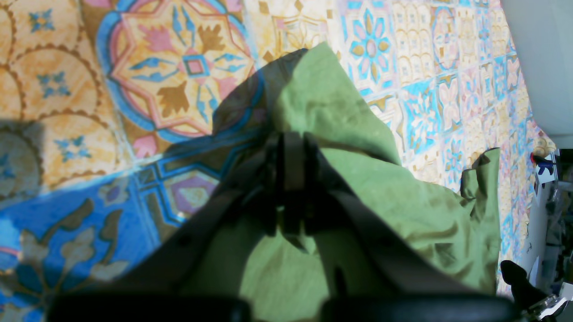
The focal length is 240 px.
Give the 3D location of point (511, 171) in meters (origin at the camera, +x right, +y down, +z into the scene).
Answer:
(0.520, 0.020, 0.567)

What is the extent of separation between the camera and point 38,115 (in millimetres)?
102

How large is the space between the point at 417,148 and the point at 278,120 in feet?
0.683

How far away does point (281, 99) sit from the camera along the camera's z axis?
0.562ft

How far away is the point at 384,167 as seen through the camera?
229mm

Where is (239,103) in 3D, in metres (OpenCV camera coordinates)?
(-0.033, -0.039, 0.156)

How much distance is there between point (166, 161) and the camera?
13.1cm

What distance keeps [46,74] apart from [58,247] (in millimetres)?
76

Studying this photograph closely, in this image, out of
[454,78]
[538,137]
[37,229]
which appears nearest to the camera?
[37,229]

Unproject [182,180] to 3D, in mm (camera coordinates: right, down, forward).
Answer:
(-61, 10, 136)

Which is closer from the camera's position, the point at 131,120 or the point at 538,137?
the point at 131,120

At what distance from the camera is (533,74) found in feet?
1.909

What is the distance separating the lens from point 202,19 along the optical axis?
0.141 m

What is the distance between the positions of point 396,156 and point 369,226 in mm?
184

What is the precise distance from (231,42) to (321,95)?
7.2 centimetres

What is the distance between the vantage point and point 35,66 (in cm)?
10.1

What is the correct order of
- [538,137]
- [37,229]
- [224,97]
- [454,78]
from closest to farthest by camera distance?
[37,229] < [224,97] < [454,78] < [538,137]

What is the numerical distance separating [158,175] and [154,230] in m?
0.029

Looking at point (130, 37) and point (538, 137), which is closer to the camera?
point (130, 37)

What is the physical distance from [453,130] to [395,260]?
14.90 inches

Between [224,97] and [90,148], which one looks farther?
[224,97]

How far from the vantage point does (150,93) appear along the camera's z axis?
127 mm

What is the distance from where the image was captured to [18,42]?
98mm
